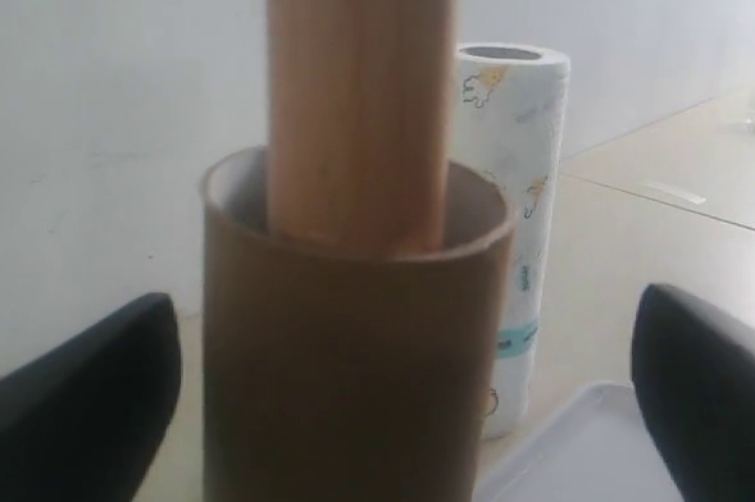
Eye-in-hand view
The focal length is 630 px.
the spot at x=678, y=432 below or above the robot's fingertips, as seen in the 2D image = Below
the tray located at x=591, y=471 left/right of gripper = Right
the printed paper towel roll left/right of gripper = Right
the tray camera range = 0.389 m
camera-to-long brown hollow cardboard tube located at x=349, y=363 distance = 0.086 m
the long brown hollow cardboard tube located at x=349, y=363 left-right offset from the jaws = 0.010 m to the left
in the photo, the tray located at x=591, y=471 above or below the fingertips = Below
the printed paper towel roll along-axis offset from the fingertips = 0.235 m
